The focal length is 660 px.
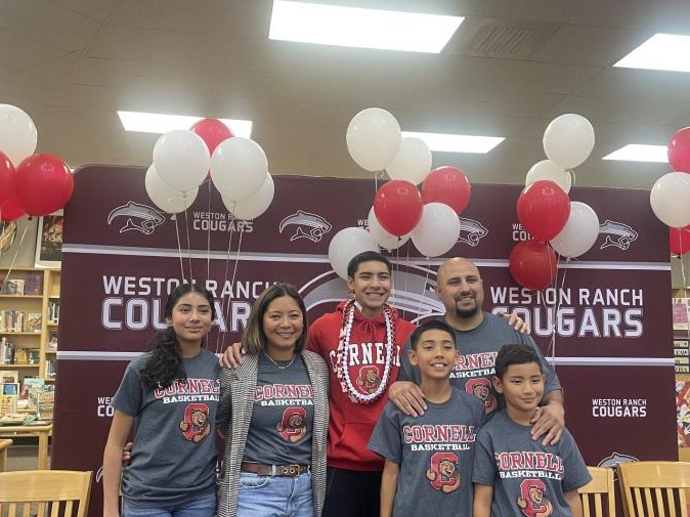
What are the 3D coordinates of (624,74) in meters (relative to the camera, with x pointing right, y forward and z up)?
(2.12, 5.04, 1.39)

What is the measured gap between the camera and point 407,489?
6.95 feet

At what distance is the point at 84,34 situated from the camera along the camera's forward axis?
446cm

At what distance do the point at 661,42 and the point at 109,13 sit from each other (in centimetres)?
364

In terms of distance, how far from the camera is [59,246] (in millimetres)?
9379

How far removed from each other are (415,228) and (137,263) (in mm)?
1364

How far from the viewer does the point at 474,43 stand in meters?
4.56

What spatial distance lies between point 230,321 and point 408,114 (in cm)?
322

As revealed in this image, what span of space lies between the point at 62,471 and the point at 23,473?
0.15 m

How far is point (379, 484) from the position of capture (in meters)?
2.52

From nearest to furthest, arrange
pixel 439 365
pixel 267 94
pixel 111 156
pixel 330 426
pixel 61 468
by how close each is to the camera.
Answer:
pixel 439 365 < pixel 330 426 < pixel 61 468 < pixel 267 94 < pixel 111 156

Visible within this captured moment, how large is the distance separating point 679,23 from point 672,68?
73cm

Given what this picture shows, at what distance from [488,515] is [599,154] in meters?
5.68

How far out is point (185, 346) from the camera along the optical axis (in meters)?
2.41

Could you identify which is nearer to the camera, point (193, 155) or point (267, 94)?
point (193, 155)

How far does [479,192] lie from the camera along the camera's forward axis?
11.8ft

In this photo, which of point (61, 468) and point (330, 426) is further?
point (61, 468)

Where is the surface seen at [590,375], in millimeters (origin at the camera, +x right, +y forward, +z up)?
(1315, 3525, -627)

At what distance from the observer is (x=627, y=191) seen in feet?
12.1

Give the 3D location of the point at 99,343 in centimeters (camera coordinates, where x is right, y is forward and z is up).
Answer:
(-118, 321, -41)

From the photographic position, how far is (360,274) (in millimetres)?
2524

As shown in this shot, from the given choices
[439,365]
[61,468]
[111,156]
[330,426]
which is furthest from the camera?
[111,156]
